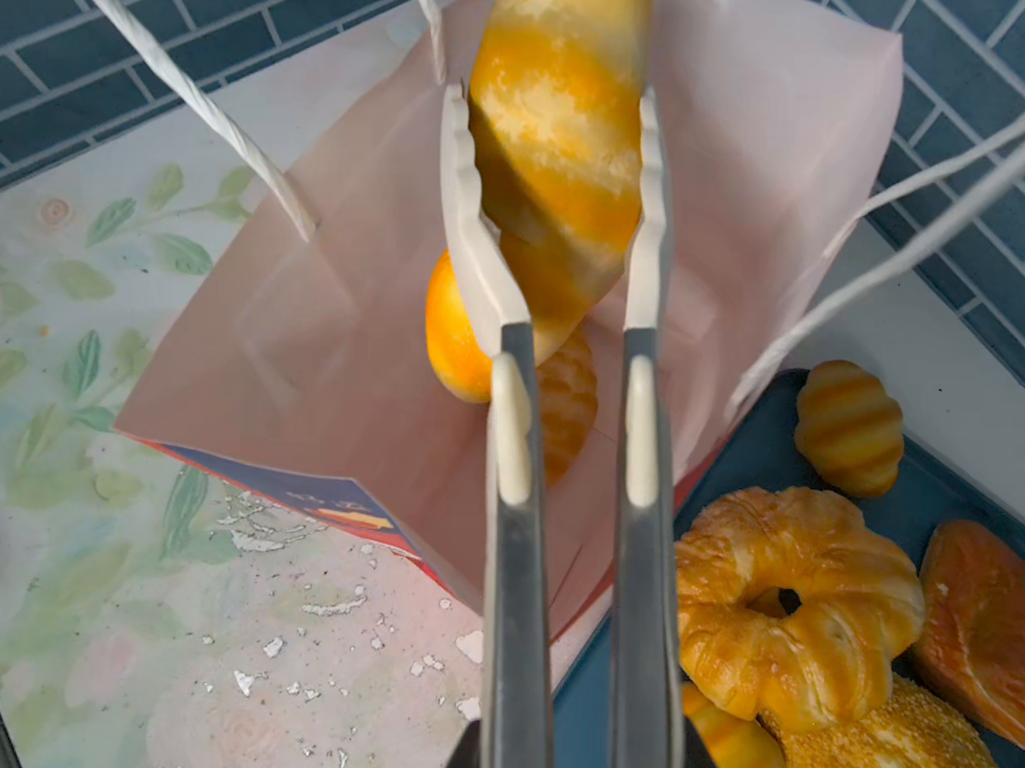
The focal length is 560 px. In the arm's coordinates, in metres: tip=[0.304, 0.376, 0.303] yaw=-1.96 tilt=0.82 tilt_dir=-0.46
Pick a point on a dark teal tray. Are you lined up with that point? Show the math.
Dark teal tray: pixel (928, 498)
Where the gripper would land if it went straight down: (564, 748)
Gap right in the picture ≈ 0.297 m
Gap up in the picture ≈ 0.112 m
Picture right, in the arm's axes = (cos(yaw), sin(yaw)) = (cos(-1.96), sin(-1.96)) = (-0.379, -0.925)
Picture up, in the arm's axes = (-sin(yaw), cos(yaw)) = (0.925, -0.379)
Move = gap right × picture right + gap up × picture up = 0.297 × (-0.379, -0.925) + 0.112 × (0.925, -0.379) = (-0.009, -0.317) m
Goal = tip + move = (0.304, 0.376) + (-0.009, -0.317) = (0.295, 0.059) m
Distance to move = √((-0.009)² + (-0.317)²) = 0.317 m
Lined up (within 0.02 m)? 0.317 ≥ 0.02, so no
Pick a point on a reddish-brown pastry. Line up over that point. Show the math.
Reddish-brown pastry: pixel (994, 657)
Where the gripper would land if it went straight down: (564, 748)
Gap right in the picture ≈ 0.284 m
Gap up in the picture ≈ 0.008 m
Picture right, in the arm's axes = (cos(yaw), sin(yaw)) = (cos(-1.96), sin(-1.96)) = (-0.379, -0.925)
Picture up, in the arm's axes = (-sin(yaw), cos(yaw)) = (0.925, -0.379)
Move = gap right × picture right + gap up × picture up = 0.284 × (-0.379, -0.925) + 0.008 × (0.925, -0.379) = (-0.100, -0.266) m
Goal = tip + move = (0.304, 0.376) + (-0.100, -0.266) = (0.204, 0.110) m
Distance to move = √((-0.100)² + (-0.266)²) = 0.284 m
Lined up already (within 0.02 m)? 0.284 ≥ 0.02, so no
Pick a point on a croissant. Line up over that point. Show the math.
Croissant: pixel (801, 666)
Where the gripper would land if it went straight down: (564, 748)
Gap right in the picture ≈ 0.138 m
Gap up in the picture ≈ 0.006 m
Picture right, in the arm's axes = (cos(yaw), sin(yaw)) = (cos(-1.96), sin(-1.96)) = (-0.379, -0.925)
Picture up, in the arm's axes = (-sin(yaw), cos(yaw)) = (0.925, -0.379)
Move = gap right × picture right + gap up × picture up = 0.138 × (-0.379, -0.925) + 0.006 × (0.925, -0.379) = (-0.047, -0.130) m
Goal = tip + move = (0.304, 0.376) + (-0.047, -0.130) = (0.257, 0.246) m
Distance to move = √((-0.047)² + (-0.130)²) = 0.138 m
Lined up already (within 0.02 m)? 0.138 ≥ 0.02, so no
